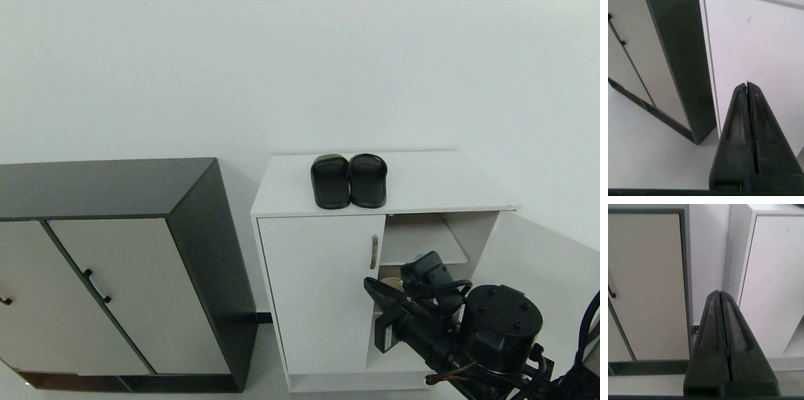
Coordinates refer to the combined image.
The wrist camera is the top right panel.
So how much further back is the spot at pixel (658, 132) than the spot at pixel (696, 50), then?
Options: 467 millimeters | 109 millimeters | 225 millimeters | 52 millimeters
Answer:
467 millimeters
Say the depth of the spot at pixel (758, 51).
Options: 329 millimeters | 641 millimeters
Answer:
329 millimeters
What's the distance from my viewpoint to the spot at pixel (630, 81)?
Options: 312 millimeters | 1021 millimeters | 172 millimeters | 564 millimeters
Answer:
1021 millimeters
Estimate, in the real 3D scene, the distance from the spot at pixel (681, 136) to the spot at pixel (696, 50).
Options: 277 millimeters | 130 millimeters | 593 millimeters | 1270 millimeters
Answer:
593 millimeters
